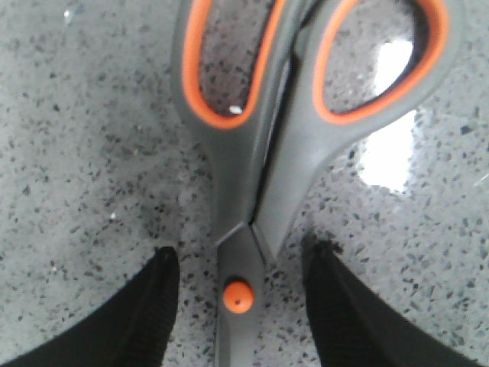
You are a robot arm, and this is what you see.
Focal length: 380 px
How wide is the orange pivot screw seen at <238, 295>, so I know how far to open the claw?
0.010 m
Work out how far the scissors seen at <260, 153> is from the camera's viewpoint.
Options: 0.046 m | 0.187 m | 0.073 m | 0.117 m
0.117 m
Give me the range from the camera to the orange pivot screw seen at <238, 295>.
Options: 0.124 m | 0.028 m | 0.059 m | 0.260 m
0.124 m
